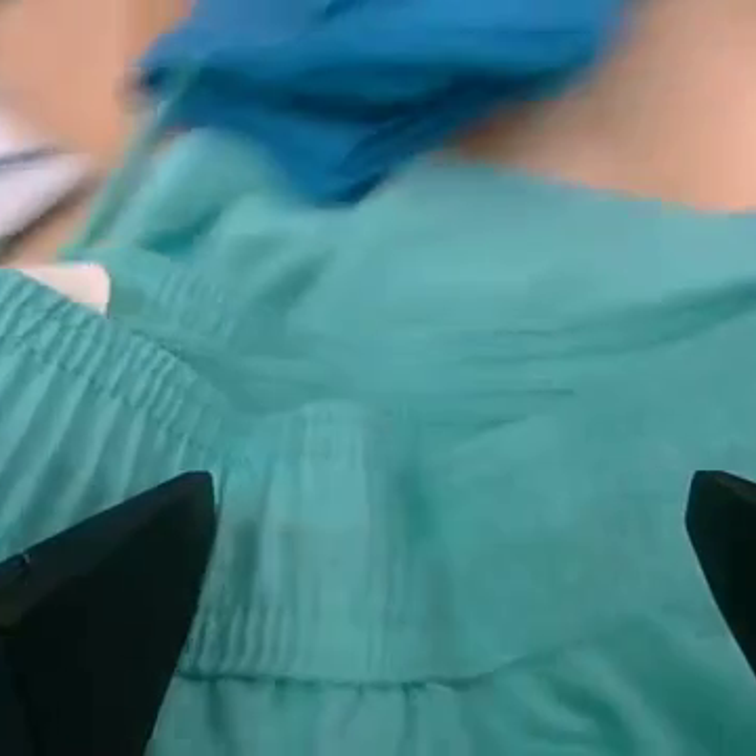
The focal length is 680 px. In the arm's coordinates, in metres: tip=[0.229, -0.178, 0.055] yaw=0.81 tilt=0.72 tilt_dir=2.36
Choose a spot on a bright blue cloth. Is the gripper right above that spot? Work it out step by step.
Bright blue cloth: at (347, 82)
Where the gripper would land: (436, 549)
Gap right in the image ≈ -0.024 m
Gap up in the image ≈ 0.124 m
Image right, in the arm's axes = (cos(yaw), sin(yaw)) = (cos(0.81), sin(0.81)) = (0.689, 0.724)
Image up, in the arm's axes = (-sin(yaw), cos(yaw)) = (-0.724, 0.689)
Move = gap right · image right + gap up · image up = -0.024 · (0.689, 0.724) + 0.124 · (-0.724, 0.689) = (-0.106, 0.068) m
Goal = tip + move = (0.229, -0.178) + (-0.106, 0.068) = (0.123, -0.110) m
Length of the move = √((-0.106)² + 0.068²) = 0.126 m
Lined up (within 0.02 m)? 0.126 ≥ 0.02, so no
